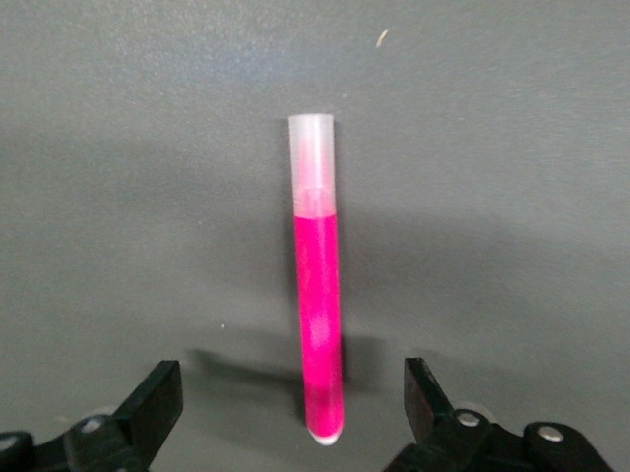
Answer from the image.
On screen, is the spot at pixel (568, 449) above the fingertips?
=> no
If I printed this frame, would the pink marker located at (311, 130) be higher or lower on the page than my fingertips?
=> higher
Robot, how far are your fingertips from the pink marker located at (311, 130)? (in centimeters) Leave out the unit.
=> 11
